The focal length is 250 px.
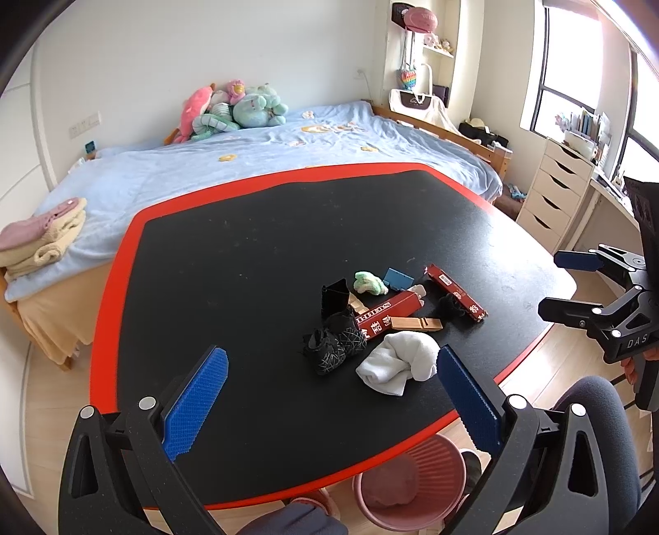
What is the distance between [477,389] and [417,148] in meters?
1.131

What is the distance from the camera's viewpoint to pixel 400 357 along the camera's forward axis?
19.5 cm

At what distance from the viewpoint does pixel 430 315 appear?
0.256 meters

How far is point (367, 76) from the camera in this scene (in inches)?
51.93

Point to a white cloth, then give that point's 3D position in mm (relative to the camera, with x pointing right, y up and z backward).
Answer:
(399, 362), at (54, -67, -191)

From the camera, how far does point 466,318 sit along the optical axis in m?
0.253

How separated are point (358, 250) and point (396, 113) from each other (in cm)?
138.8

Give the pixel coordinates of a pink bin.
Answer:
[412,482]

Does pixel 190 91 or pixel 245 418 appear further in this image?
pixel 190 91

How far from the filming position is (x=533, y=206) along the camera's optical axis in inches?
45.14

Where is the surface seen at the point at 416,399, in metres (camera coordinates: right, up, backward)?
(0.071, -0.103, -0.191)

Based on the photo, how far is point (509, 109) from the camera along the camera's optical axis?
1378 millimetres

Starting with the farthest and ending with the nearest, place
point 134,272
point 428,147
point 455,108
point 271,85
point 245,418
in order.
point 455,108, point 271,85, point 428,147, point 134,272, point 245,418

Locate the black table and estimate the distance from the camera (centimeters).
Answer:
(246, 255), 31.0 centimeters

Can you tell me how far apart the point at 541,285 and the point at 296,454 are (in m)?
0.400

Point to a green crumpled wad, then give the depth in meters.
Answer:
(368, 283), 0.262 meters

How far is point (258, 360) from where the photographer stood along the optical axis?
0.212 m

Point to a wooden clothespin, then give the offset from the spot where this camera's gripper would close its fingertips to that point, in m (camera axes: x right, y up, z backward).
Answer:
[416,324], offset (0.082, -0.010, -0.104)

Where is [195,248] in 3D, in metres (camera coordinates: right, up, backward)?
(-0.192, 0.043, -0.318)

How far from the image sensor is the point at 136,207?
52.8 centimetres

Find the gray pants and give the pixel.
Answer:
[597,431]

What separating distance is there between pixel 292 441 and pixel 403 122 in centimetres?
156.3

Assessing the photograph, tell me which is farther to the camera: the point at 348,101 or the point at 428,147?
the point at 348,101
